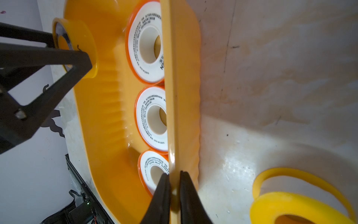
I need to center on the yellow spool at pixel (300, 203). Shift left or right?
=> Right, no doubt.
